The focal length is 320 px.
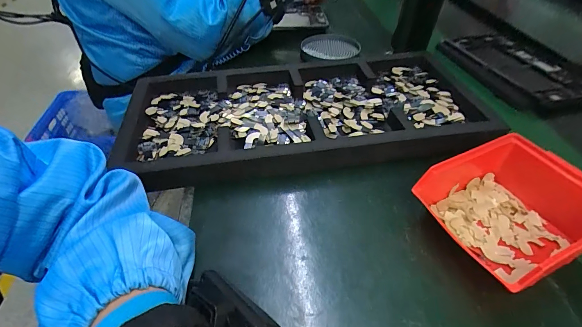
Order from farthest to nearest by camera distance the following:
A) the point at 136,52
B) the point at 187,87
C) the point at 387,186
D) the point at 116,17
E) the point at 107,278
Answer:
the point at 136,52 > the point at 116,17 > the point at 187,87 > the point at 387,186 > the point at 107,278

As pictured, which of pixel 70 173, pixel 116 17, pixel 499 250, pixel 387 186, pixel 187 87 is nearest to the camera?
pixel 70 173

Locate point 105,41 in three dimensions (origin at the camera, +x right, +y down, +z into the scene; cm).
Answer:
(-36.9, -24.4, 62.9)

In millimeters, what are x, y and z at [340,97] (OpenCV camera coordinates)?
(75, -99, 474)

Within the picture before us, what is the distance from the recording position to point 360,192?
14.50 inches

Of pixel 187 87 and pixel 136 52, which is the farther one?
pixel 136 52

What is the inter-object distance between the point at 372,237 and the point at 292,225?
8.4cm

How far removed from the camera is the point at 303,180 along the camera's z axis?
1.235 ft

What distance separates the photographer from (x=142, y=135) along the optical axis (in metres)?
0.417

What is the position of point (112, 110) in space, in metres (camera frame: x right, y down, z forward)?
(-0.441, -0.131, 0.777)

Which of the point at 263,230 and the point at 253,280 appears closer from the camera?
the point at 253,280

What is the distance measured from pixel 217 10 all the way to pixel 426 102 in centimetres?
39.1

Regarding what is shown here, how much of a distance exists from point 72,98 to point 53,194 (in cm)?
130.5

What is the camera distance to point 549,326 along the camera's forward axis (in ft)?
0.837

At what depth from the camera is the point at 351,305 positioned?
27.1 centimetres

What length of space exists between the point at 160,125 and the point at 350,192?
267 mm

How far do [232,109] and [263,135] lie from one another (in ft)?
0.238

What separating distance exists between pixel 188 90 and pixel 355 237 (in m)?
0.348

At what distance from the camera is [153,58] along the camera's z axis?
26.07 inches

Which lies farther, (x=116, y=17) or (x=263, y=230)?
(x=116, y=17)

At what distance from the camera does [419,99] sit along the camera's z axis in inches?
17.92

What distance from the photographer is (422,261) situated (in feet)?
0.993

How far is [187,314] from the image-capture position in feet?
0.631
